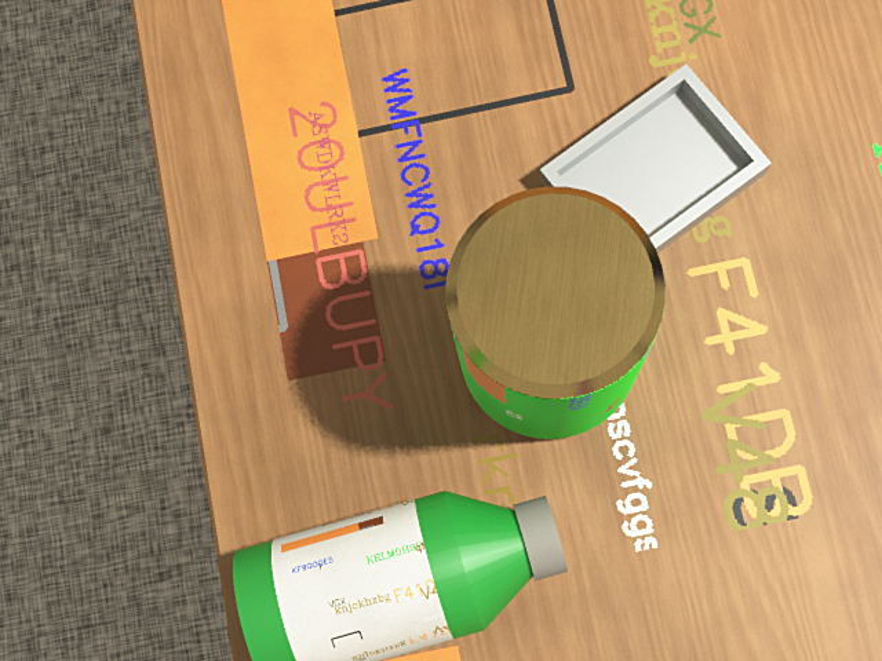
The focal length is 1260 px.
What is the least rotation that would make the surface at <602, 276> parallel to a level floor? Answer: 0 degrees.
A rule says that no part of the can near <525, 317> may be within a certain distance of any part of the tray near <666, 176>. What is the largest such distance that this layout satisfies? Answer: 0.6 cm.
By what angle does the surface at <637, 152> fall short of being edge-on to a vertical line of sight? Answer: 90 degrees.
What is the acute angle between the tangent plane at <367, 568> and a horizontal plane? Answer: 12 degrees.
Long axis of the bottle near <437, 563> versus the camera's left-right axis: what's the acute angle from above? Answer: 16 degrees.
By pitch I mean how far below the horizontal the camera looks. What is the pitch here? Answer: 77 degrees.
